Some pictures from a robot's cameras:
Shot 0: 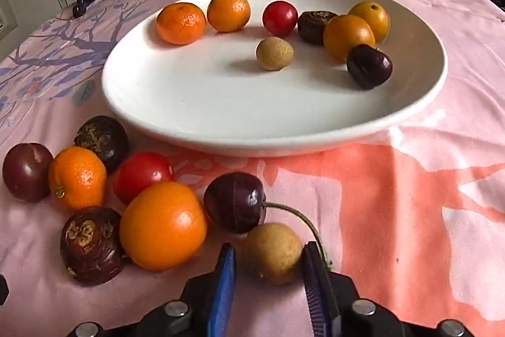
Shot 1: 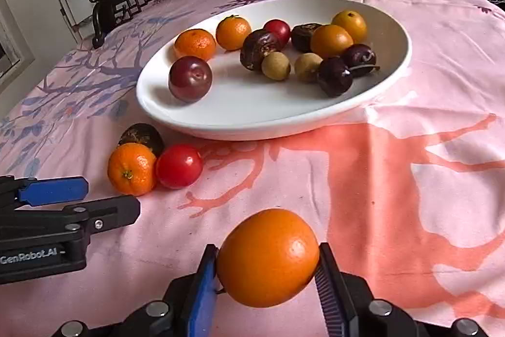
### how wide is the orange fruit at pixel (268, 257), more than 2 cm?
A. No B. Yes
B

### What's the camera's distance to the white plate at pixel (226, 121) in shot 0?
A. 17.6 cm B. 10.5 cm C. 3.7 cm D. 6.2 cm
A

